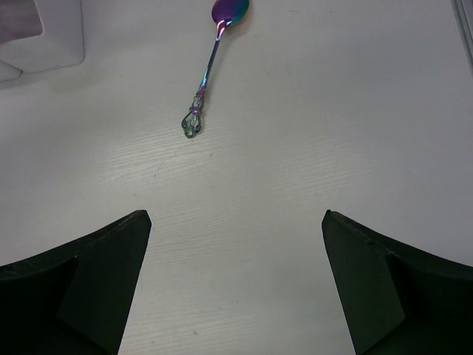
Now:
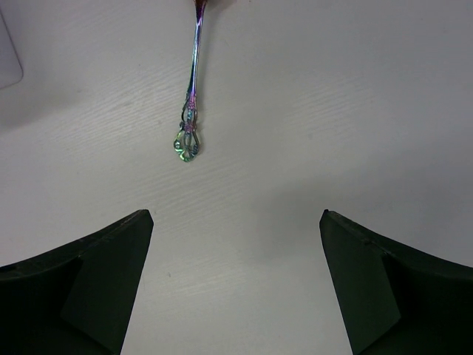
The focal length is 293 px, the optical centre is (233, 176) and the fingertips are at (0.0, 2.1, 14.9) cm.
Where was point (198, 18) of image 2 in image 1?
[218, 35]
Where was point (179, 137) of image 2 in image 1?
[187, 118]
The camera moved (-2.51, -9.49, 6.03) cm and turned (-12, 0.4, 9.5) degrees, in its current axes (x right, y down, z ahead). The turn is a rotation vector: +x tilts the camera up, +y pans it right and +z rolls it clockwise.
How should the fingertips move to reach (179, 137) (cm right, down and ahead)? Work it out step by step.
Match in image 1: (187, 118)
Lens distortion: small
With the camera's turn undone = (187, 118) rotated by (12, -0.4, -9.5) degrees = (167, 60)
Disparity in y = 60 − 137 = -77 px
Pixels from centre = 60 − 176 = -116 px
Depth = (focal length × move down − pixels from centre × move ahead) ÷ disparity = (293 × (-9.49) − (-116) × 6.03) ÷ (-77) = (-2780.57 − (-699.48)) ÷ (-77) = -2081.09 ÷ (-77) = 27.0 cm
Right of the camera = (x − centre x) × depth ÷ focal length = (179 − 233) × 27.0 ÷ 293 = -5.0 cm
Down from the camera = (y − centre y) × depth ÷ focal length = (137 − 176) × 27.0 ÷ 293 = -3.6 cm
Offset = (right, down, depth) − fingertips = (-5.0, -3.6, 27.0) − (0.0, 2.1, 14.9) = (-5.0, -5.7, 12.1) cm
Would the fingertips close on that exact spot? no
